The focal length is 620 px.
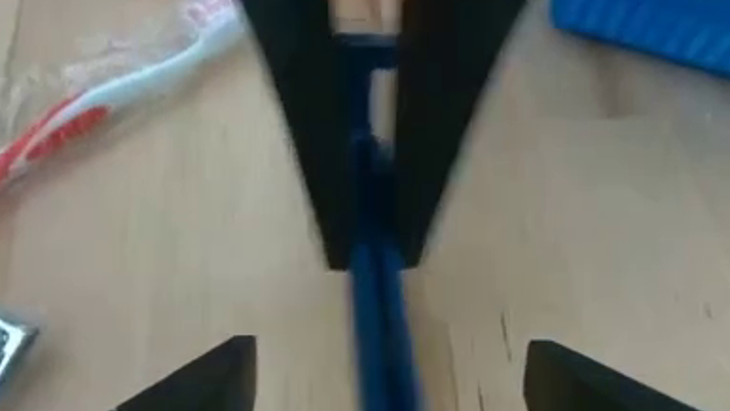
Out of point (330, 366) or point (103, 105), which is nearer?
point (330, 366)

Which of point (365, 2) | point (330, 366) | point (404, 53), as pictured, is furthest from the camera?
point (365, 2)

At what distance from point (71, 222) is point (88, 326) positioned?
3.6cm

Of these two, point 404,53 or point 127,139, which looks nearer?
point 404,53

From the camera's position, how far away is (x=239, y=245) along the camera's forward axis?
0.610ft

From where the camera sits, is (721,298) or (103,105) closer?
(721,298)

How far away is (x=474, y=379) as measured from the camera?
0.545ft

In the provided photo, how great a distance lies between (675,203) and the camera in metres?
0.195

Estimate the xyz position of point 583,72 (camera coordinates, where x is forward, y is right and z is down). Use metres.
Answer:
(0.222, 0.076, -0.046)

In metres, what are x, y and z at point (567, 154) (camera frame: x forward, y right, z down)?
(0.204, 0.066, -0.016)

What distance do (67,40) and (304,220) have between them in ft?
0.387

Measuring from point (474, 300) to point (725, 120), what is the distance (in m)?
0.111

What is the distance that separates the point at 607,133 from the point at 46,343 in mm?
187

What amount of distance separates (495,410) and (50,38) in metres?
0.202

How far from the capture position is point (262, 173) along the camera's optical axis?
0.199 m

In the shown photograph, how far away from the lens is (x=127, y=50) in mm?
224

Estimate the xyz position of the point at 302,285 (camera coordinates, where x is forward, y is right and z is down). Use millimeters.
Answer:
(179, -19, 24)

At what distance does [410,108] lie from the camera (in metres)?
0.101

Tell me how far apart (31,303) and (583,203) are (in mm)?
170

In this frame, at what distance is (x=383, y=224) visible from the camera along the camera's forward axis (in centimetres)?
11.6

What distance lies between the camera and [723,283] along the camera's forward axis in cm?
18.2

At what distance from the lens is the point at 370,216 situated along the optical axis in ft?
0.381

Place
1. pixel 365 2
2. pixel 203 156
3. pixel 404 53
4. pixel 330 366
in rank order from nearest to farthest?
pixel 404 53 < pixel 330 366 < pixel 203 156 < pixel 365 2
